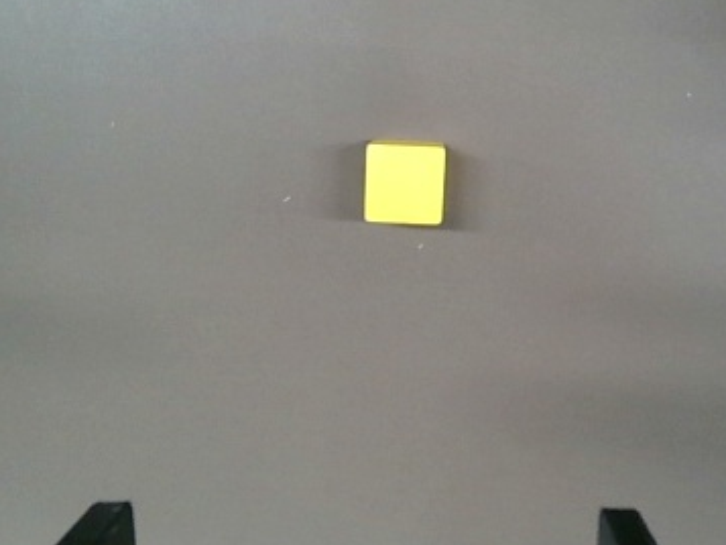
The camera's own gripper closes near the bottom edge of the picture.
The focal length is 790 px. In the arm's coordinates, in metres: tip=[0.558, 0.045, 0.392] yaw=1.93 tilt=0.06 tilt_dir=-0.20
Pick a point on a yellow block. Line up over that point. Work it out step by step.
Yellow block: at (405, 167)
Spot straight below the gripper: (422, 233)
Offset right in the image ≈ -0.009 m
Offset up in the image ≈ 0.049 m
Image right, in the arm's axes = (cos(yaw), sin(yaw)) = (cos(1.93), sin(1.93)) = (-0.352, 0.936)
Image up, in the arm's axes = (-sin(yaw), cos(yaw)) = (-0.936, -0.352)
Move = offset right * image right + offset up * image up = -0.009 * (-0.352, 0.936) + 0.049 * (-0.936, -0.352) = (-0.043, -0.026) m
Target = tip + move = (0.558, 0.045) + (-0.043, -0.026) = (0.515, 0.019) m
Length of the move = sqrt((-0.043)^2 + (-0.026)^2) = 0.050 m
Lined up before moving (within 0.02 m)? 0.050 >= 0.02, so no
